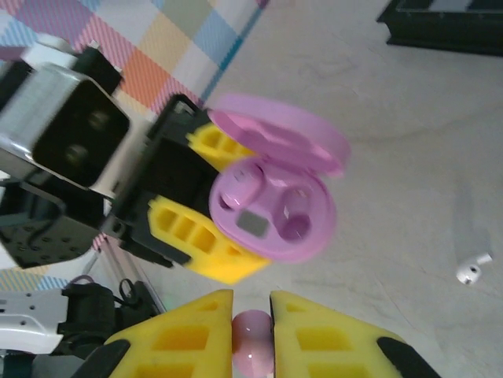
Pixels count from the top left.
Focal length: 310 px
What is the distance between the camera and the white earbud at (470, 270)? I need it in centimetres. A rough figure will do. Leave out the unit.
25

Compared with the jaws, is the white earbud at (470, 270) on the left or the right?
right

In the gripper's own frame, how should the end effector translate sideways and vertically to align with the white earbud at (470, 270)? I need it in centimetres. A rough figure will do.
18 to the right and 10 down

